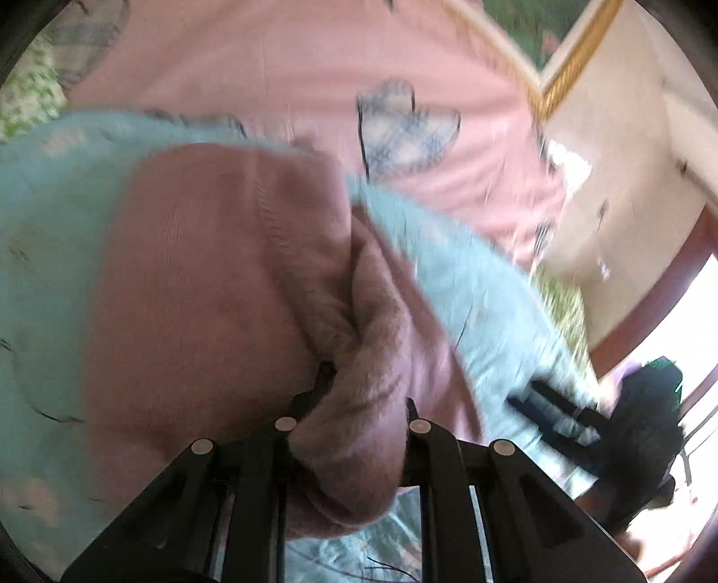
Tell me how far into the scene the surface at (391,532) sits, measured from the camera.
From where the picture was taken, the surface at (391,532) is about 5.9 inches away.
Can you tell if the surface at (368,452) is closer to the camera than the surface at (383,94)? Return a boolean.
true
between the surface at (436,87) and the surface at (353,478) which is further from camera
In this photo, of the surface at (436,87) and the surface at (353,478), the more distant one is the surface at (436,87).
what depth is the surface at (488,345) at
The surface at (488,345) sits 13.8 inches from the camera.
Distance of the surface at (384,97) from the lens?
In this image, the depth of the surface at (384,97) is roughly 13.0 inches.
Between the surface at (436,87) and the surface at (488,345), what's the distance?
distance from the surface at (436,87) to the surface at (488,345) is roughly 16.5 inches
need distance the surface at (384,97) to the surface at (353,478)
The segment joining the surface at (384,97) and the surface at (353,478) has a length of 17.6 inches.
